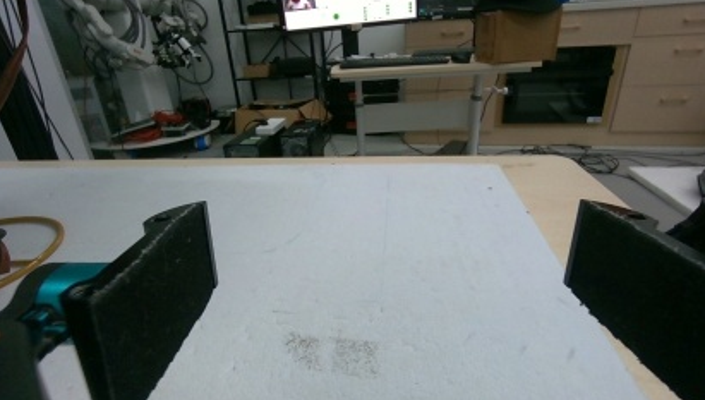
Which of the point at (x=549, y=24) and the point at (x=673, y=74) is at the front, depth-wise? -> point at (x=549, y=24)
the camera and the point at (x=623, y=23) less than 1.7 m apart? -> No
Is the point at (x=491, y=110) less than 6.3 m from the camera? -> Yes
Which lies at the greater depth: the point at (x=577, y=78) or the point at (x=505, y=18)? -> point at (x=577, y=78)
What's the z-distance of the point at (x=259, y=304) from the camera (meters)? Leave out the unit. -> 0.24
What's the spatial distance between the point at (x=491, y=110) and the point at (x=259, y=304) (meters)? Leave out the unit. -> 2.67
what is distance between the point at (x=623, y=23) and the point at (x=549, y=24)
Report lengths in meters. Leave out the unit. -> 1.33
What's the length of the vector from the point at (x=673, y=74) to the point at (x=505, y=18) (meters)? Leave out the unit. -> 1.74
